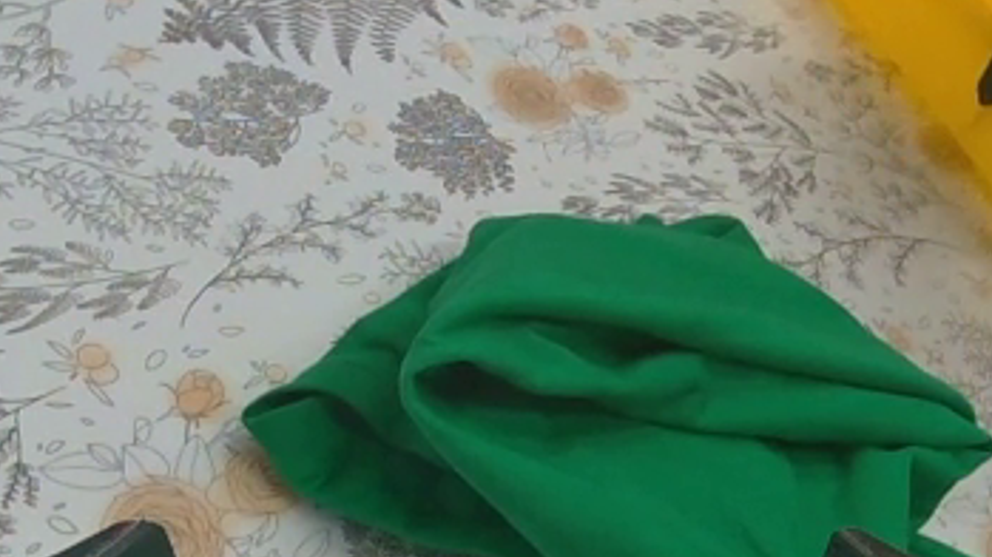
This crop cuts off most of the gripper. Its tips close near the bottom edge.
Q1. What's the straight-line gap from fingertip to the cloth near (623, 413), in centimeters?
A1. Close to 22.4cm.

